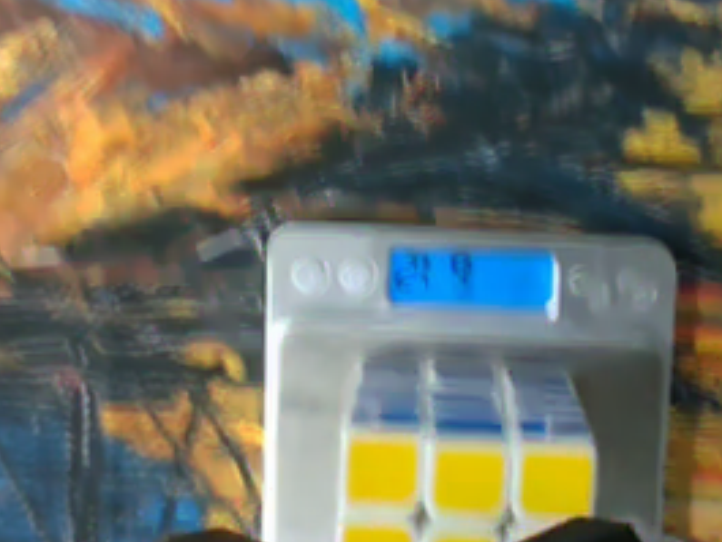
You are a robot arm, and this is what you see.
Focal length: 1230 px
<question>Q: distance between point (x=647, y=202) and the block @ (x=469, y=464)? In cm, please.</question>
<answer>The distance is about 9.6 centimeters.</answer>
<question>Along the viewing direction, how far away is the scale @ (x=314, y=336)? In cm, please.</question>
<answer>The depth is 32.1 centimeters.</answer>
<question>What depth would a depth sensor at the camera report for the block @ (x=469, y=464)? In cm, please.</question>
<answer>Its depth is about 26.3 centimeters.</answer>
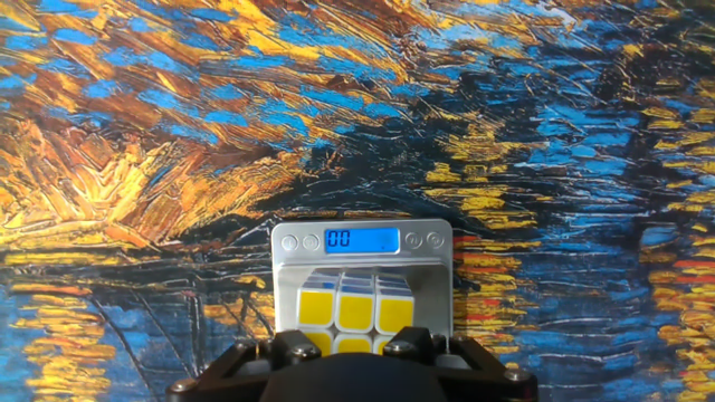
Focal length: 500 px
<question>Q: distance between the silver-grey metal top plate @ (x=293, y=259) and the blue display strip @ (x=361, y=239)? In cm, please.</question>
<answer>The distance is about 4.2 centimeters.</answer>
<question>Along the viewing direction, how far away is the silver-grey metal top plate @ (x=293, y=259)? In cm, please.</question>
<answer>The depth is 29.4 centimeters.</answer>
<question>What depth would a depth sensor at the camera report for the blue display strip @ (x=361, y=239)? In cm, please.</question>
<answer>Its depth is about 29.3 centimeters.</answer>
